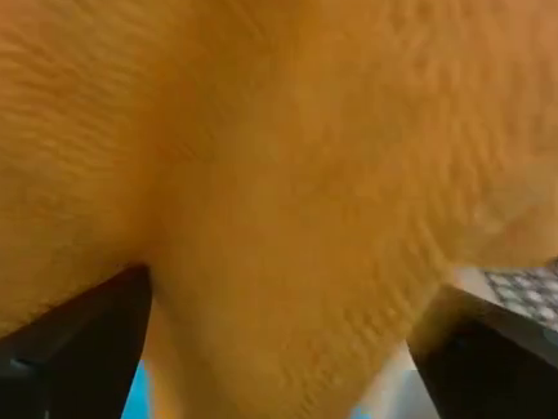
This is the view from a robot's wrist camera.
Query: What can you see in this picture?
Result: A blurry, close-up view of orange, ribbed fabric that looks like a towel or cloth fills most of the picture, with black gripper fingers at the lower left and right and bits of blue at the bottom.
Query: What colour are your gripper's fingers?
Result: Black
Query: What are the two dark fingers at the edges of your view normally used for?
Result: They are used for gripping and holding objects.
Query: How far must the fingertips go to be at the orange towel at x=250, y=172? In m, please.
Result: approx. 0.038 m
